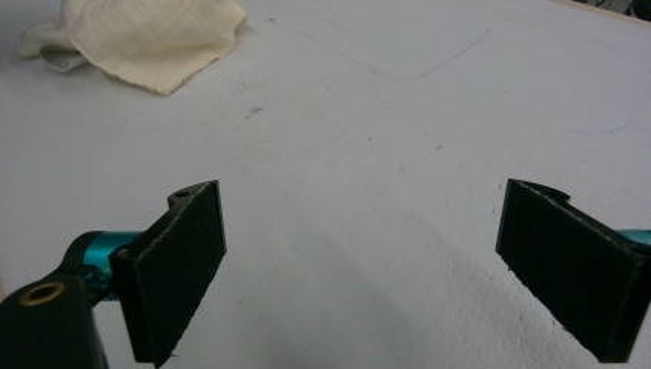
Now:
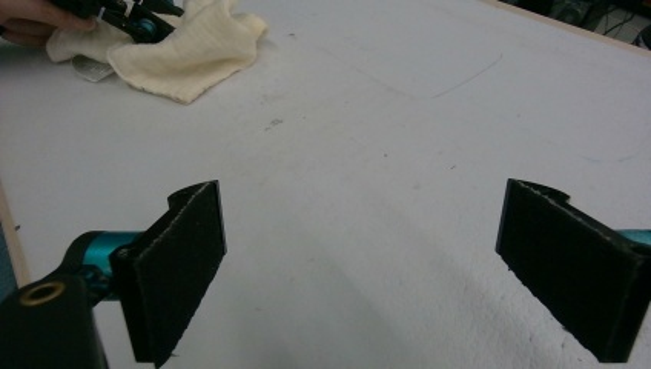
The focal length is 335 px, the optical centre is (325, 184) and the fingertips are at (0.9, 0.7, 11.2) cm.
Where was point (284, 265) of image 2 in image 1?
[267, 256]
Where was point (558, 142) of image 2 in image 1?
[546, 116]
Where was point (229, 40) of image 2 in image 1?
[208, 20]
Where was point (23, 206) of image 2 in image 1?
out of view
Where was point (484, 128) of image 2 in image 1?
[471, 106]
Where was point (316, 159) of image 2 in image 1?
[298, 146]
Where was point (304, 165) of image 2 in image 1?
[286, 152]
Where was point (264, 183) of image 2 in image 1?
[245, 173]
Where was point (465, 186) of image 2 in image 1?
[452, 167]
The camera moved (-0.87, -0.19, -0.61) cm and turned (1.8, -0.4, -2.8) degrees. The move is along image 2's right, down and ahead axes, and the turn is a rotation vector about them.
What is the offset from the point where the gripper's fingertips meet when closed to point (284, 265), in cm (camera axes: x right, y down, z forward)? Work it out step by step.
Match in image 1: (267, 256)
Lens distortion: small
With the camera's turn undone = (267, 256) rotated by (-1.8, 0.4, 2.8) degrees = (265, 264)
Parallax in x = 265 − 284 = -19 px
Pixels from centre = 265 − 325 = -60 px
Depth = (focal length × move right − pixels from centre × move ahead) / parallax = (335 × (-0.87) − (-60) × (-0.61)) / (-19) = (-291.45 − 36.6) / (-19) = -328.05 / (-19) = 17.3 cm
Right of the camera = (x − centre x) × depth / focal length = (284 − 325) × 17.3 / 335 = -2.1 cm
Down from the camera = (y − centre y) × depth / focal length = (265 − 184) × 17.3 / 335 = 4.2 cm
From the fingertips = (right, down, depth) − fingertips = (-2.1, 4.2, 17.3) − (0.9, 0.7, 11.2) = (-3.0, 3.5, 6.1) cm
Is that point where the fingertips would close? no
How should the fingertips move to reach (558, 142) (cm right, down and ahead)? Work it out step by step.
Match in image 1: (546, 116)
Lens distortion: small
With the camera's turn undone = (546, 116) rotated by (-1.8, 0.4, 2.8) degrees = (551, 137)
Parallax in x = 551 − 558 = -7 px, too small to triangulate
Estimated depth ≈ 23.6 cm
Right of the camera ≈ 16.6 cm
Down from the camera ≈ -3.0 cm
From the fingertips = (right, down, depth) − fingertips = (16.6, -3.0, 23.6) − (0.9, 0.7, 11.2) = (15.7, -3.7, 12.4) cm
Is that point where the fingertips would close? no
